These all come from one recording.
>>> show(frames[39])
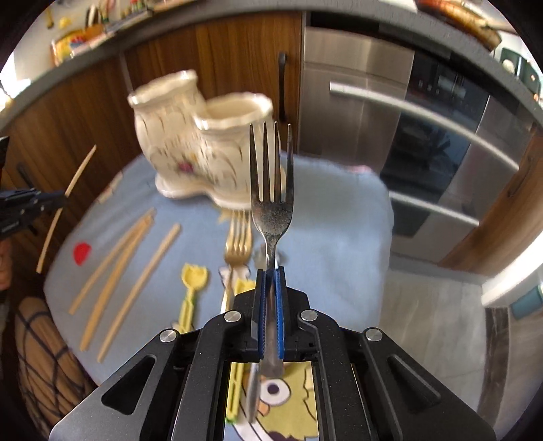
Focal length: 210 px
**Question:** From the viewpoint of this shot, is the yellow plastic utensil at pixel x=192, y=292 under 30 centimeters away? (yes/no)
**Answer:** Yes.

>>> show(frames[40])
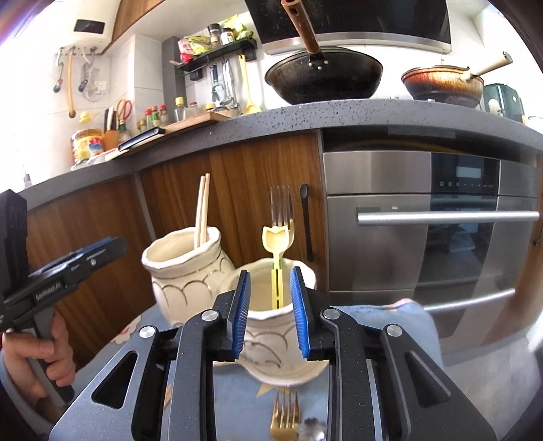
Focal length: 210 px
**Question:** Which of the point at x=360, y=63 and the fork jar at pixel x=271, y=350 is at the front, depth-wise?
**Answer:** The fork jar at pixel x=271, y=350.

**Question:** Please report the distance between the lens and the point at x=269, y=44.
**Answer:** 65.4 centimeters.

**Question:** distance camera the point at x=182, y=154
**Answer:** 38.1 centimeters.

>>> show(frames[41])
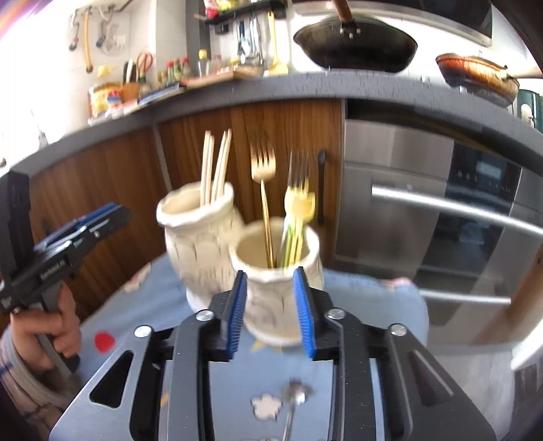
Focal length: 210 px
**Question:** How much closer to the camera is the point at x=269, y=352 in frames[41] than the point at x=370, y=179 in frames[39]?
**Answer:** 8.3 centimeters.

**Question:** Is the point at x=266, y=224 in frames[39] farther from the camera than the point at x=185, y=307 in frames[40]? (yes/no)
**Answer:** No.

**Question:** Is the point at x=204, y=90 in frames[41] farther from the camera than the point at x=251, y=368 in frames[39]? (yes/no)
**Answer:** Yes.

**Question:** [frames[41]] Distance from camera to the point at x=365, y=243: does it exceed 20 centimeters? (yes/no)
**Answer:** Yes.

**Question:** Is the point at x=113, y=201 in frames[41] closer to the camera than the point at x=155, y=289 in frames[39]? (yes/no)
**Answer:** No.

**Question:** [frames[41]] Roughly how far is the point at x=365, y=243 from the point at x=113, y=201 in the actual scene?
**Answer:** 58.4 centimeters.

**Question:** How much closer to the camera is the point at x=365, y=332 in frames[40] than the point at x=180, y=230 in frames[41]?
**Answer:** 10.3 centimeters.

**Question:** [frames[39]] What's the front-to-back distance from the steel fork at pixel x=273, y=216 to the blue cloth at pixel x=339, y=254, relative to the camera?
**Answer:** 9.0 centimeters.

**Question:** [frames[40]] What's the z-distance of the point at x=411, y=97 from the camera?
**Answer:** 62.5 centimeters.

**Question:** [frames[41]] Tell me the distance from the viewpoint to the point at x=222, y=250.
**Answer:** 18.6 centimeters.

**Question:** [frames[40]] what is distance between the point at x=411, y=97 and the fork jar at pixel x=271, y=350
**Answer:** 100.6 centimeters.

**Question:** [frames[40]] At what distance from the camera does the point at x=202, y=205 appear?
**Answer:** 21.2 centimeters.

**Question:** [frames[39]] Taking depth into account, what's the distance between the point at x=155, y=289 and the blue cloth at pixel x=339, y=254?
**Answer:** 19.7 centimeters.

